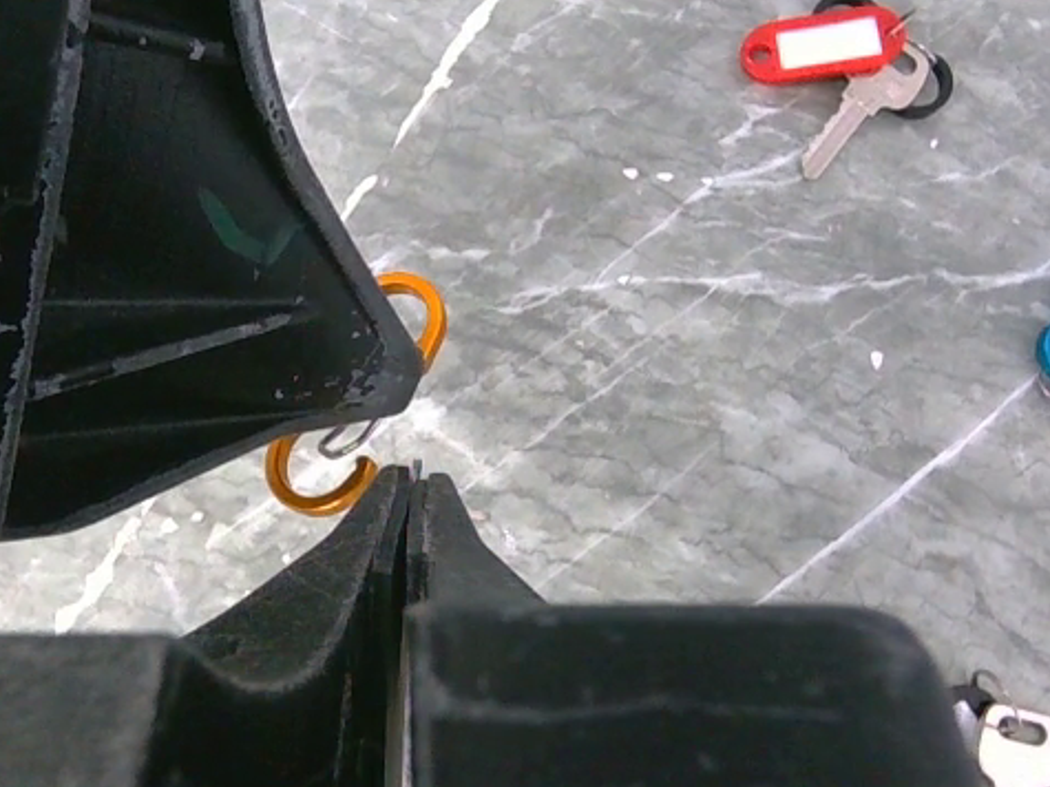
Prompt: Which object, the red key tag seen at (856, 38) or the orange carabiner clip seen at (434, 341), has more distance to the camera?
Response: Probably the red key tag.

